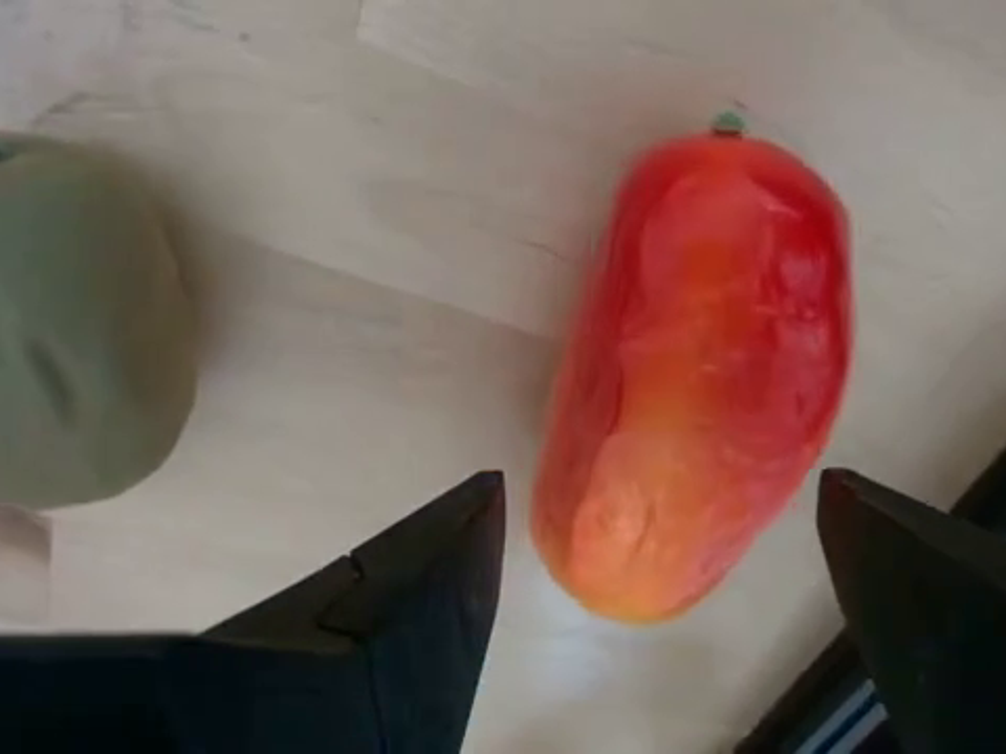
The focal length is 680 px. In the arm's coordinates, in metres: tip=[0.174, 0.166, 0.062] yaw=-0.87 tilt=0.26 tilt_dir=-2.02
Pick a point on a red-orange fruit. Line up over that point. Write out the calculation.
Red-orange fruit: at (696, 378)
Where the gripper would land: (640, 430)
Gap right in the image: about 0.010 m
Gap up in the image: about 0.010 m
Image right, in the arm's axes = (cos(yaw), sin(yaw)) = (cos(-0.87), sin(-0.87)) = (0.645, -0.764)
Image up, in the arm's axes = (-sin(yaw), cos(yaw)) = (0.764, 0.645)
Move = gap right * image right + gap up * image up = 0.010 * (0.645, -0.764) + 0.010 * (0.764, 0.645) = (0.014, -0.001) m
New position = tip + move = (0.174, 0.166) + (0.014, -0.001) = (0.188, 0.165) m
Distance to move = sqrt(0.014^2 + (-0.001)^2) = 0.014 m
Lined up before moving (within 0.02 m)? 0.014 < 0.02, so yes
